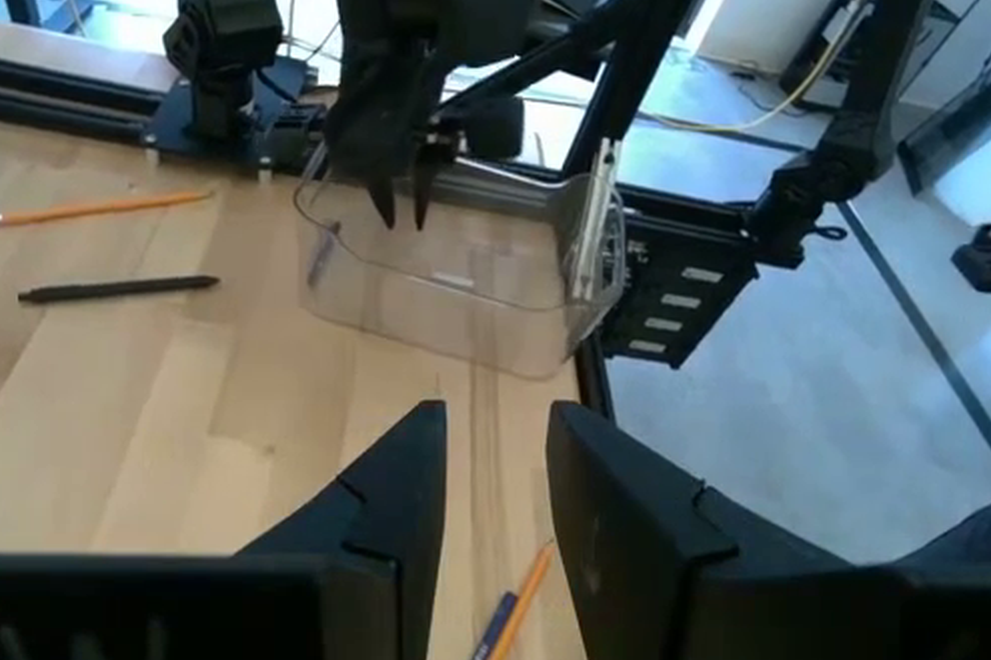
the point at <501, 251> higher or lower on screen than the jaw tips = higher
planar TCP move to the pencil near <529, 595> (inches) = 2 to the right and 10 down
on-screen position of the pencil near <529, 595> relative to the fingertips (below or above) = below
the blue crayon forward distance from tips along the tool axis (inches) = 9
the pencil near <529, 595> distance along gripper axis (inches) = 9
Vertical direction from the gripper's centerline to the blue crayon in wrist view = down
